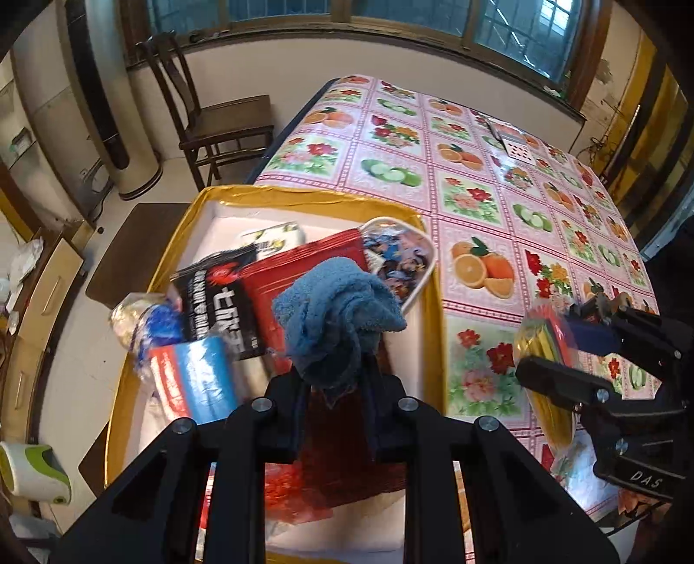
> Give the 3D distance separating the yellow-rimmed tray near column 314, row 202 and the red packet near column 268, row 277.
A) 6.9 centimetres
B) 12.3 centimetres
B
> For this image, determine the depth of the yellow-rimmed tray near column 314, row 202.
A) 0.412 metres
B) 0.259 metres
B
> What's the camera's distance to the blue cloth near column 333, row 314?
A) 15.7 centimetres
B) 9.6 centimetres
B
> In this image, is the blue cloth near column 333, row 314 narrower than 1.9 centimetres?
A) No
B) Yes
A
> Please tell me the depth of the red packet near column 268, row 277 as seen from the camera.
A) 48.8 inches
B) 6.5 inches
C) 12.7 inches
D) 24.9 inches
B
